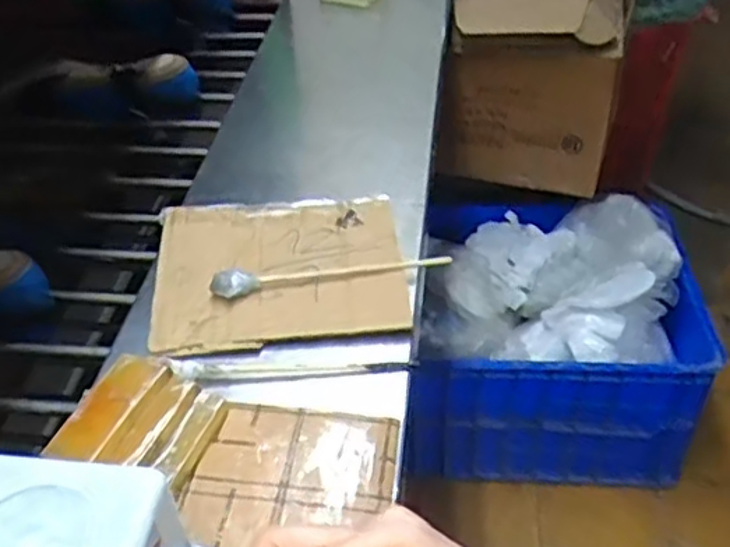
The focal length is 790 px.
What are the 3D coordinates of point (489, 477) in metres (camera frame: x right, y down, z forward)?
(0.222, 0.366, 1.436)

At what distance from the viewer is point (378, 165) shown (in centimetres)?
79.5

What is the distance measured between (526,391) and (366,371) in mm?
750

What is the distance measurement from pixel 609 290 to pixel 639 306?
55mm

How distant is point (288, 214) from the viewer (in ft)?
2.41

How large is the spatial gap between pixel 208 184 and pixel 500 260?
0.68m

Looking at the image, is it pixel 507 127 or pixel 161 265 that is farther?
pixel 507 127

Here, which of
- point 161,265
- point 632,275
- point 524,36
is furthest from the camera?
point 632,275

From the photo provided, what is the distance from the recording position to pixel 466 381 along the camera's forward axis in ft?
4.18

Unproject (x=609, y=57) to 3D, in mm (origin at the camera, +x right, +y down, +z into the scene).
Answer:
(367, -325, 1217)

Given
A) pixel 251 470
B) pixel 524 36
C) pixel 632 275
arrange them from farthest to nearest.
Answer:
pixel 632 275 → pixel 524 36 → pixel 251 470

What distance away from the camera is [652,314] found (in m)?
1.34

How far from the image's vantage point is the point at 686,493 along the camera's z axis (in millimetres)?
1441

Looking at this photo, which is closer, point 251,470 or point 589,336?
point 251,470

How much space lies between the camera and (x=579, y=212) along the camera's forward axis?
1464 millimetres

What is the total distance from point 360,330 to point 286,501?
0.16m

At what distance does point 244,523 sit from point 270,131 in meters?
0.55

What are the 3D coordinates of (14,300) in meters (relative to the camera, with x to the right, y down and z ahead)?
(-0.316, 0.025, 0.702)

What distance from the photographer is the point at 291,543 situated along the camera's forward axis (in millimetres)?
278

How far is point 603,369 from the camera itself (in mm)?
1242

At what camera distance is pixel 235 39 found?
1132 millimetres

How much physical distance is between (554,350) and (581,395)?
0.08 metres

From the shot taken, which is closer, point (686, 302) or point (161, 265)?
point (161, 265)
